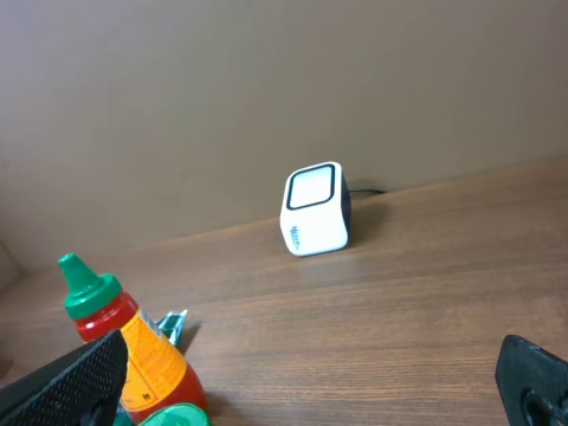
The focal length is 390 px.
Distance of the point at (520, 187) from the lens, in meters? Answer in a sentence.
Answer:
The point at (520, 187) has a depth from the camera of 0.486 m.
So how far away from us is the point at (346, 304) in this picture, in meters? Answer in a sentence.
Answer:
The depth of the point at (346, 304) is 0.414 m.
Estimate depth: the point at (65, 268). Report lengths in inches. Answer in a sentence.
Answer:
The estimated depth of the point at (65, 268) from the camera is 11.6 in.
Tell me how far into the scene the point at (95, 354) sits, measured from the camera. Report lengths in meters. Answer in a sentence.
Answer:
From where the picture was taken, the point at (95, 354) is about 0.084 m away.
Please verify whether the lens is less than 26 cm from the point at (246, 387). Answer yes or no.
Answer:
No.
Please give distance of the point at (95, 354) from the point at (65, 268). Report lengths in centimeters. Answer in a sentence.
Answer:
A string stretched from the point at (95, 354) to the point at (65, 268) would measure 24.2 cm.
